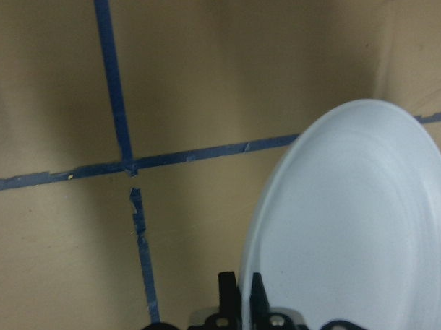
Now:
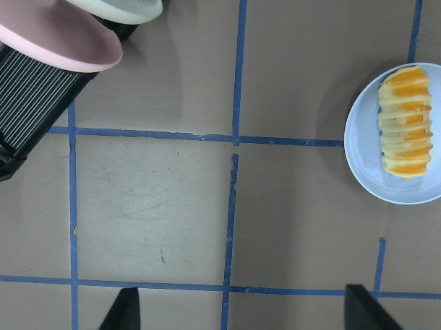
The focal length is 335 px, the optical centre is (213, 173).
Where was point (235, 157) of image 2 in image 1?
[135, 194]
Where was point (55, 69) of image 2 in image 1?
out of view
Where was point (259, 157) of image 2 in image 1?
[174, 184]
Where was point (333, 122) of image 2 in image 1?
[283, 109]
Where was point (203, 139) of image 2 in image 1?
[71, 178]
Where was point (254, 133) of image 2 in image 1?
[159, 149]
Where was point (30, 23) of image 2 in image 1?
out of view
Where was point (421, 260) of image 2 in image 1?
hidden
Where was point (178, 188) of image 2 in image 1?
[50, 262]
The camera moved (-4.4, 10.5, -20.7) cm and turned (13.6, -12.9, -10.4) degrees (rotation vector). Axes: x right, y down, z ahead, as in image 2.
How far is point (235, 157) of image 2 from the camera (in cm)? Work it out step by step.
In image 1: (135, 194)
Lens distortion: small
Corrected for the turn = (135, 194) rotated by (-13.6, 12.9, 10.4) degrees = (200, 267)
Disparity in y = 267 - 157 = 110 px
Pixels from centre = 267 - 173 = 94 px
Depth = (focal length * move down - pixels from centre * move ahead) / disparity = (335 * 10.5 - 94 * (-20.7)) / 110 = (3517.5 - (-1945.8)) / 110 = 5463.3 / 110 = 49.7 cm
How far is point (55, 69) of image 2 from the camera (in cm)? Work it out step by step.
In image 1: out of view, so can't triangulate
Depth: about 45.9 cm
